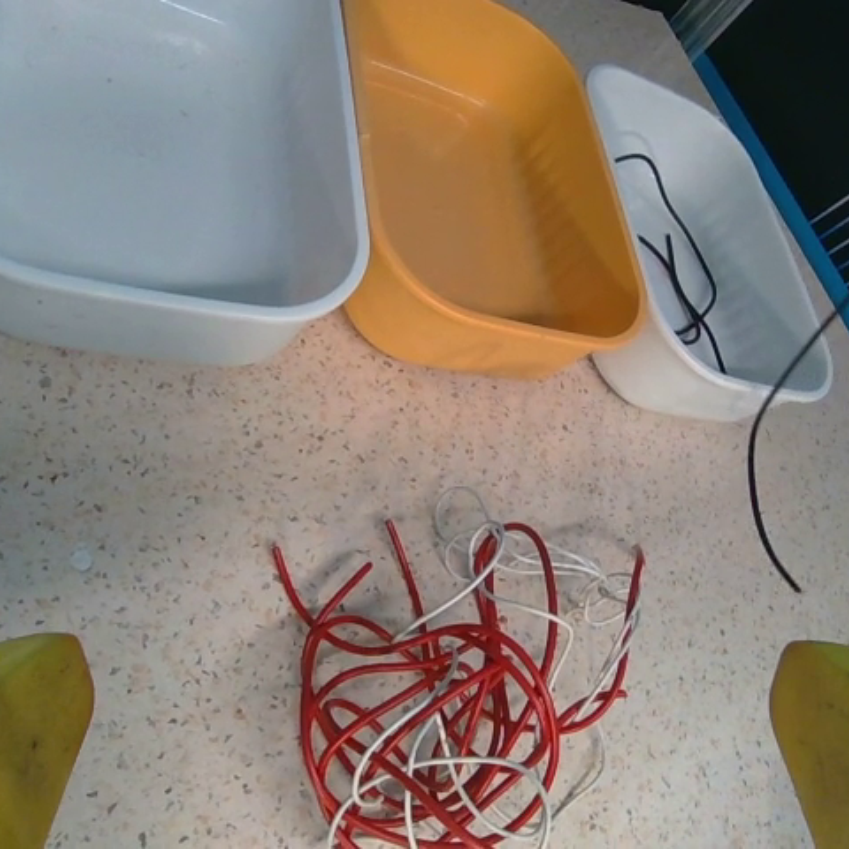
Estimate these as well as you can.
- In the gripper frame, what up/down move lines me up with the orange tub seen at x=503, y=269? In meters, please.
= down by 0.033
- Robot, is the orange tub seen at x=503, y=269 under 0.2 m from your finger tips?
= No.
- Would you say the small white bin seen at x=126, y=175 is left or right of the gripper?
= left
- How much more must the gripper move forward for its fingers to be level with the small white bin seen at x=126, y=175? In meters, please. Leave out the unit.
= 0.264
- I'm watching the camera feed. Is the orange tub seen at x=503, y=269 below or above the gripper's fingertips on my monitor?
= Above.
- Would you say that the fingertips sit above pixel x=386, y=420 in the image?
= No.
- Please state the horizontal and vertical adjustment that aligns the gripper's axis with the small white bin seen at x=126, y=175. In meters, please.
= left by 0.141, then up by 0.031
